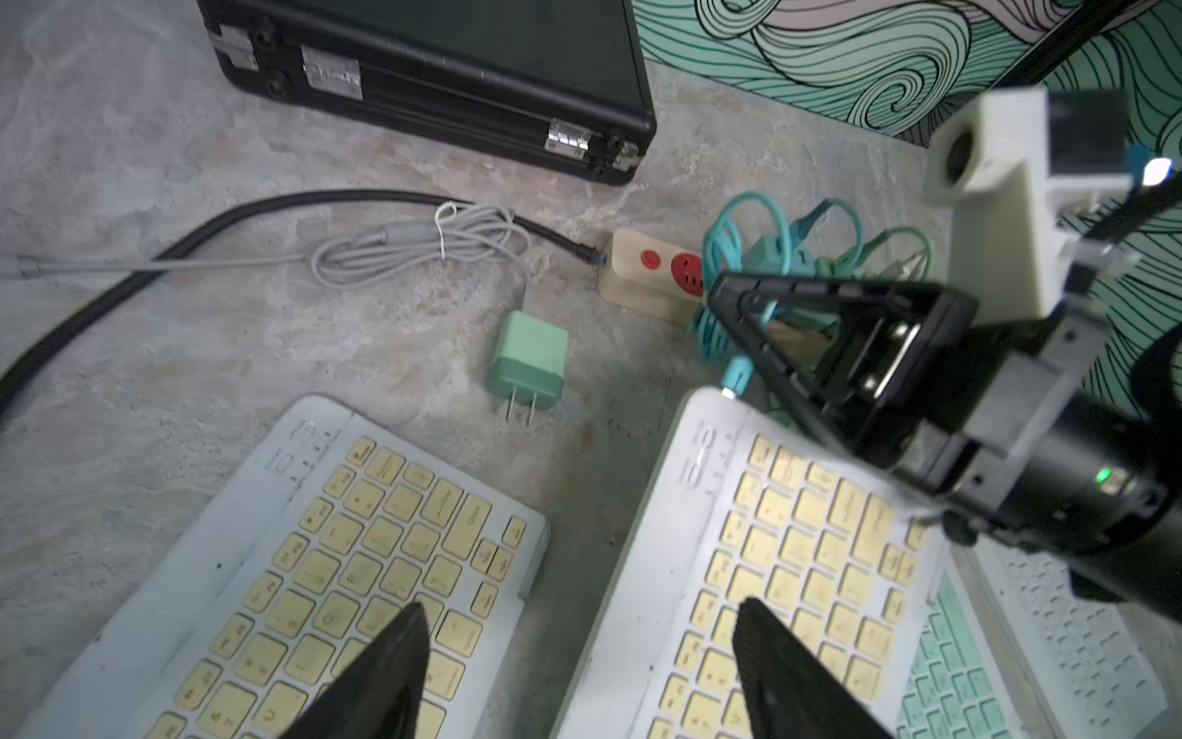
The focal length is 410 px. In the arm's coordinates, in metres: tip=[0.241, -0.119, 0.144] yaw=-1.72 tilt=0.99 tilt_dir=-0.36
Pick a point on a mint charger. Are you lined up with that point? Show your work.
Mint charger: at (530, 359)
Going straight down, the gripper lands at: (499, 611)
Gap right in the picture ≈ 0.002 m
Gap up in the picture ≈ 0.122 m
Picture right, in the arm's axes = (cos(yaw), sin(yaw)) = (cos(-1.72), sin(-1.72)) = (-0.149, -0.989)
Picture up, in the arm's axes = (-sin(yaw), cos(yaw)) = (0.989, -0.149)
Move = gap right * picture right + gap up * picture up = 0.002 * (-0.149, -0.989) + 0.122 * (0.989, -0.149) = (0.120, -0.020) m
Target = tip + move = (0.241, -0.119) + (0.120, -0.020) = (0.361, -0.139) m
Length of the move = sqrt(0.120^2 + (-0.020)^2) = 0.122 m
Lined up (within 0.02 m)? 0.122 >= 0.02, so no
